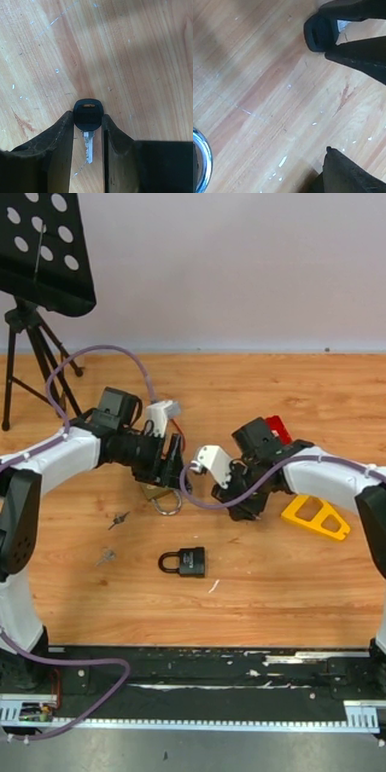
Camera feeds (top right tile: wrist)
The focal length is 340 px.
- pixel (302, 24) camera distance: 24 cm
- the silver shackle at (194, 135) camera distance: 18 cm
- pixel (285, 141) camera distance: 24 cm
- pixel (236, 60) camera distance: 21 cm
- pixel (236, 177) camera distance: 22 cm
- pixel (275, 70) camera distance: 23 cm
